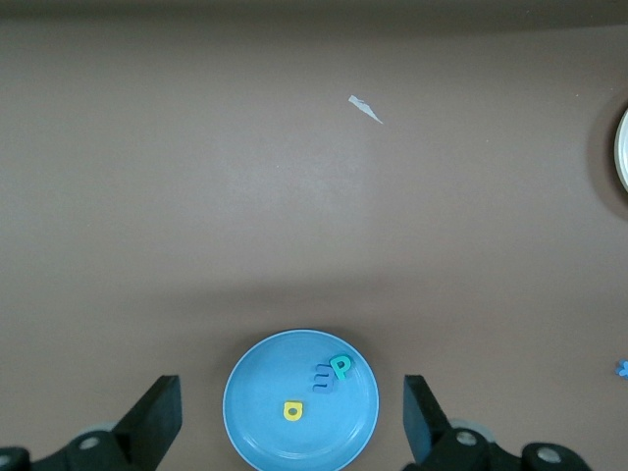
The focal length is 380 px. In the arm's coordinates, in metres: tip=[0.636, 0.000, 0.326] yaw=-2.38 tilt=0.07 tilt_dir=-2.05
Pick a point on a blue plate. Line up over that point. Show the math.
Blue plate: pixel (301, 397)
Where the gripper would land: (293, 270)
Gap right in the picture ≈ 0.005 m
Gap up in the picture ≈ -0.168 m
Picture right, in the arm's axes = (cos(yaw), sin(yaw)) = (cos(-2.38), sin(-2.38)) = (-0.724, -0.690)
Picture up, in the arm's axes = (-sin(yaw), cos(yaw)) = (0.690, -0.724)
Move = gap right · picture right + gap up · picture up = 0.005 · (-0.724, -0.690) + (-0.168) · (0.690, -0.724) = (-0.120, 0.118) m
Goal = tip + move = (0.636, 0.000) + (-0.120, 0.118) = (0.516, 0.118) m
Distance to move = √((-0.120)² + 0.118²) = 0.168 m
Lined up already (within 0.02 m)? 0.168 ≥ 0.02, so no
